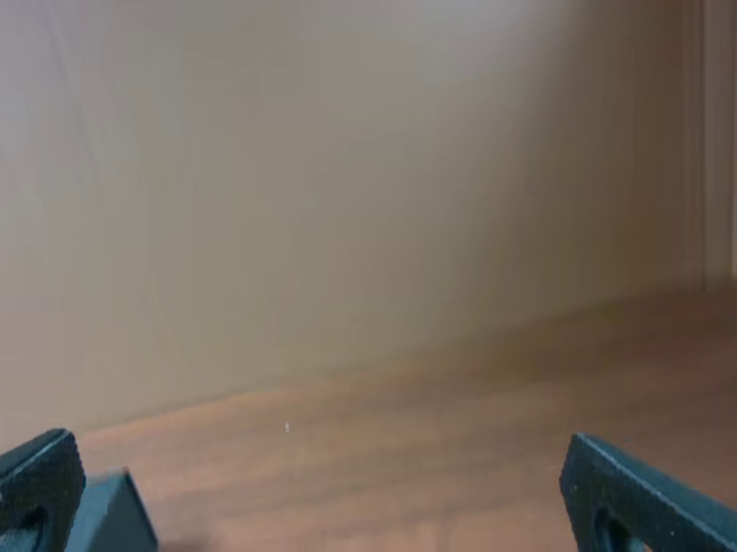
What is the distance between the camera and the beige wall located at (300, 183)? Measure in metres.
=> Roughly 0.599m.
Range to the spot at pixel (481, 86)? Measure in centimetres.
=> About 59.6cm from the camera.
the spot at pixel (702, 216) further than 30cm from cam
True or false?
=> True.
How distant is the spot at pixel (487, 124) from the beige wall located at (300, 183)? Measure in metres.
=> Approximately 0.235m.
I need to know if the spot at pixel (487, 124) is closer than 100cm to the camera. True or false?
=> True.
